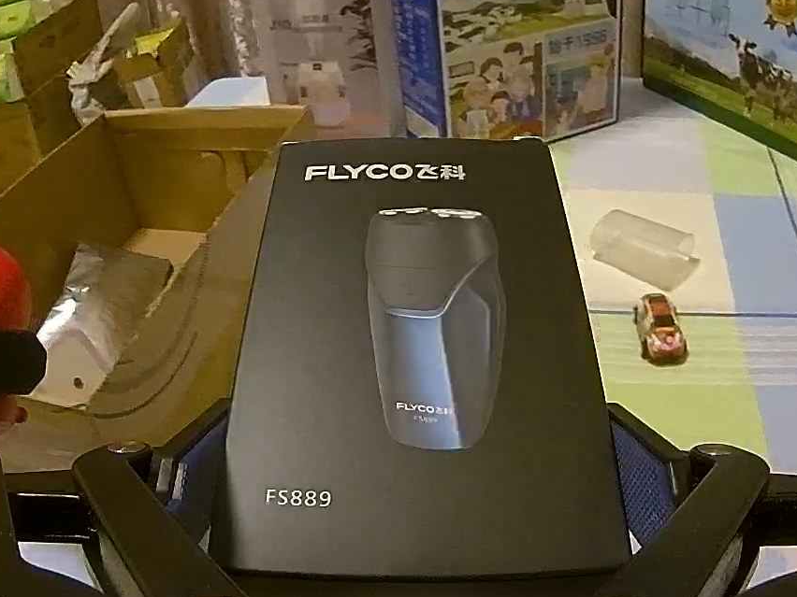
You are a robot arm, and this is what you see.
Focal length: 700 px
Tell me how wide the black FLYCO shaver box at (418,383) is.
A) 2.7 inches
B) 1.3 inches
A
